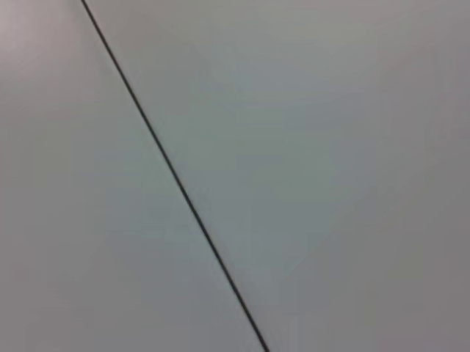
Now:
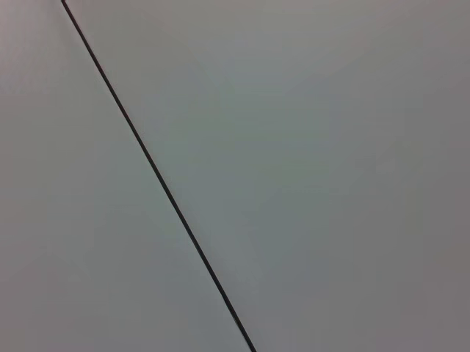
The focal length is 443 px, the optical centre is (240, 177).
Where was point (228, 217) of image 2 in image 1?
[263, 254]
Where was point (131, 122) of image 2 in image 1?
[166, 155]
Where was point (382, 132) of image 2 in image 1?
[424, 167]
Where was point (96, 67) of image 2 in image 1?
[133, 99]
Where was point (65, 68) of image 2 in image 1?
[103, 100]
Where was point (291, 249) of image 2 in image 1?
[328, 290]
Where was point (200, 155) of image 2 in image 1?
[235, 189]
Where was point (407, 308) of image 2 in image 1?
out of view
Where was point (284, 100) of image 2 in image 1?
[320, 132]
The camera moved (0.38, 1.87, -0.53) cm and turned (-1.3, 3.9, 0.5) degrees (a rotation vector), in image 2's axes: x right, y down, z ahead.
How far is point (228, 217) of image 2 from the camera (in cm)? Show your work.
Match in image 1: (263, 254)
Lens distortion: small
Corrected for the turn = (263, 254) rotated by (1.3, -3.9, -0.5) degrees = (233, 244)
Disparity in y = 244 - 217 = 27 px
Pixels from centre = 244 - 177 = 67 px
Depth = (focal length * move down - pixels from centre * move ahead) / disparity = (443 * 1.87 - 67 * (-0.53)) / 27 = (828.41 - (-35.51)) / 27 = 863.92 / 27 = 32.0 cm
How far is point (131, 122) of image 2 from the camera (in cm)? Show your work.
Match in image 1: (166, 155)
Lens distortion: small
Corrected for the turn = (166, 155) rotated by (1.3, -3.9, -0.5) degrees = (134, 145)
Disparity in y = 145 - 122 = 23 px
Pixels from centre = 145 - 177 = -32 px
Depth = (focal length * move down - pixels from centre * move ahead) / disparity = (443 * 1.87 - (-32) * (-0.53)) / 23 = (828.41 - 16.96) / 23 = 811.45 / 23 = 35.3 cm
